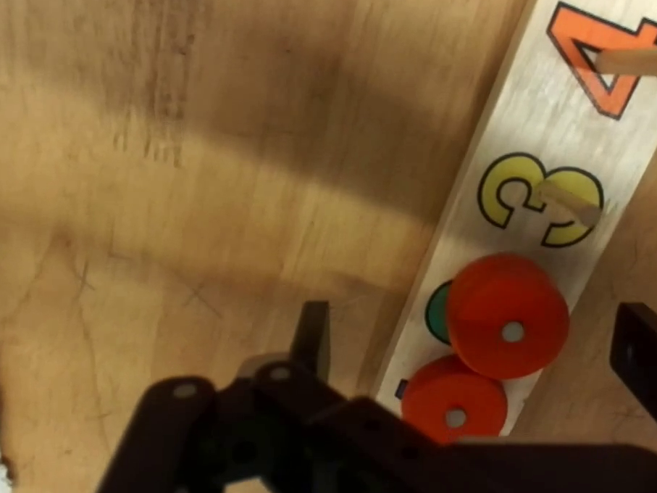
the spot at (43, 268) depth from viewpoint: 193 mm
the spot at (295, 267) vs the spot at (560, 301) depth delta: 35 mm
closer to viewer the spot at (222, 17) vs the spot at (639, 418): The spot at (222, 17)
